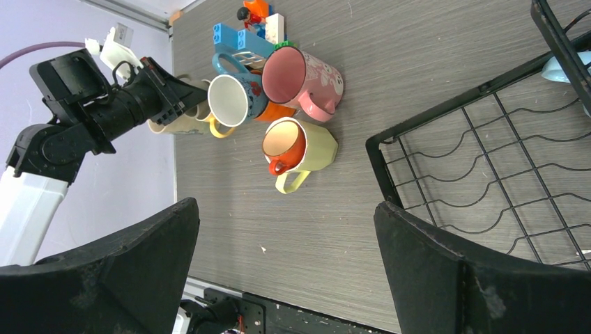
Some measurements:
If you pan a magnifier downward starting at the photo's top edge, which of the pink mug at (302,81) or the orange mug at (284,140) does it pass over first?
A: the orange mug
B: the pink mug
B
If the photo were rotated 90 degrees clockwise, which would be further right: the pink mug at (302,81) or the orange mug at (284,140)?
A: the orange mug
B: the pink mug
B
